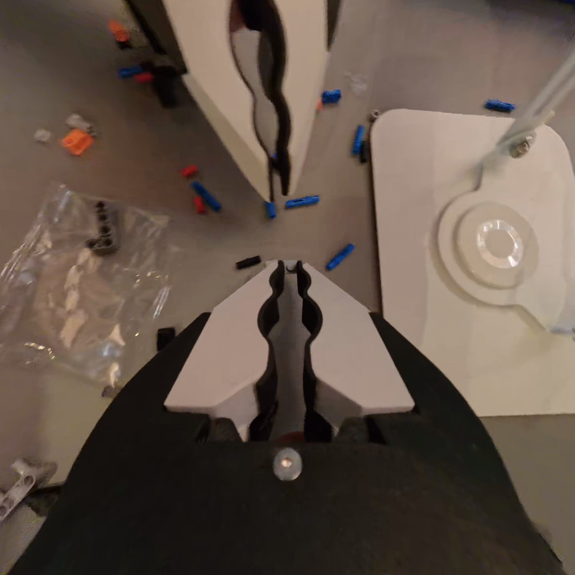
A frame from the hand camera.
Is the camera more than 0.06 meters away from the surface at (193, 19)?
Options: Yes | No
Yes
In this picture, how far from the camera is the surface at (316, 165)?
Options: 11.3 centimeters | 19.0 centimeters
19.0 centimeters
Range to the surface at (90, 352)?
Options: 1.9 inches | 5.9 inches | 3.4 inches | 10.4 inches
5.9 inches
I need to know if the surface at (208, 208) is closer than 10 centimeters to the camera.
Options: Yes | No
No
